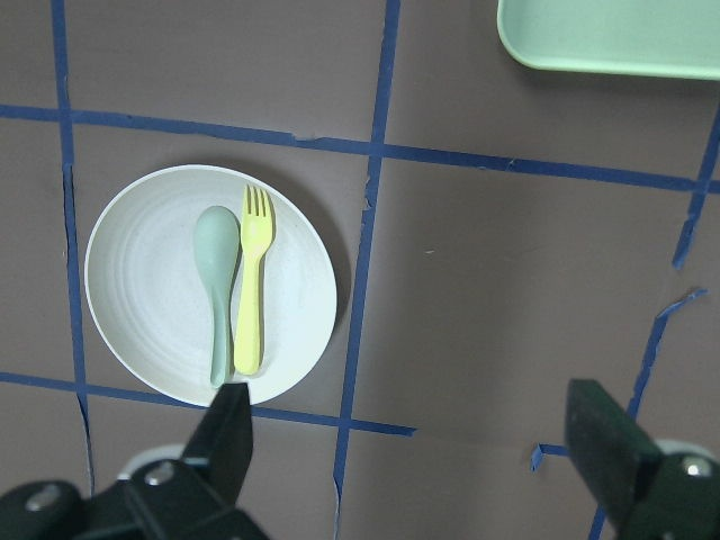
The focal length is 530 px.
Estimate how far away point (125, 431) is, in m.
0.475
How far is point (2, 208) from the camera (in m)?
0.423
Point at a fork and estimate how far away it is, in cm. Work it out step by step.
Location: (255, 225)
Endpoints: (249, 374), (259, 189)
Apparent size = √((259 − 249)² + (374 − 189)²) = 185 px
Real size ≈ 15.1 cm
Distance = focal length × real size / apparent size = 530 × 15.1 / 185 = 43.3 cm
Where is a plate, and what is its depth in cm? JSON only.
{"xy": [149, 304], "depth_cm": 43.3}
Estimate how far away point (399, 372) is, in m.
0.440
